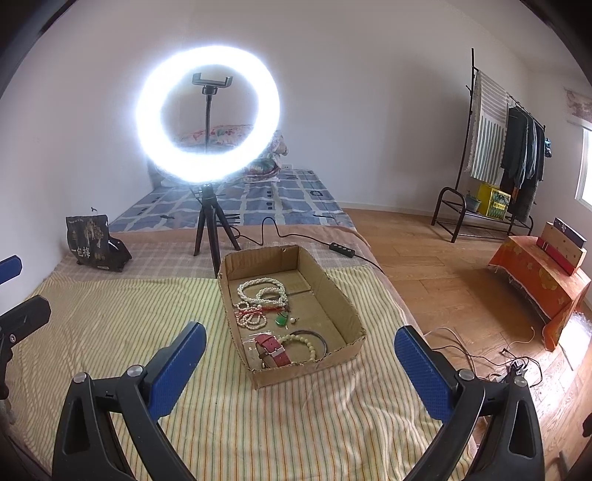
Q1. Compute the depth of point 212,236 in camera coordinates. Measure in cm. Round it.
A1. 46 centimetres.

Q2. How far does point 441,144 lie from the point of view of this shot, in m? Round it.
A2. 1.56 metres.

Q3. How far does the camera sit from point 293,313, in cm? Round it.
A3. 39 centimetres.

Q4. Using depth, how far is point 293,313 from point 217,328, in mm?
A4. 136 millimetres.

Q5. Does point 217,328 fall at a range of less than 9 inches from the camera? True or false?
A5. False.

